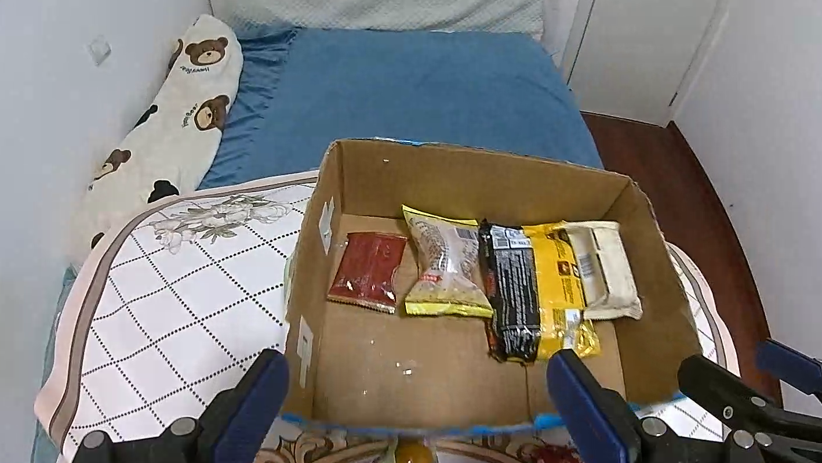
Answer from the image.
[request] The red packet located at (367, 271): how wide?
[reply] 5.6 centimetres.
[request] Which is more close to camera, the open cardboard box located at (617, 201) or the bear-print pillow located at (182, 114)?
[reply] The open cardboard box.
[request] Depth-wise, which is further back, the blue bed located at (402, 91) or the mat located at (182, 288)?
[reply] The blue bed.
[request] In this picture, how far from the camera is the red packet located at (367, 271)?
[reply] 33.8 centimetres.
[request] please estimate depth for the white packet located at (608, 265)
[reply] 31.4 centimetres.
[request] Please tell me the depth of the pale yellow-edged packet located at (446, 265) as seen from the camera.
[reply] 31.3 centimetres.
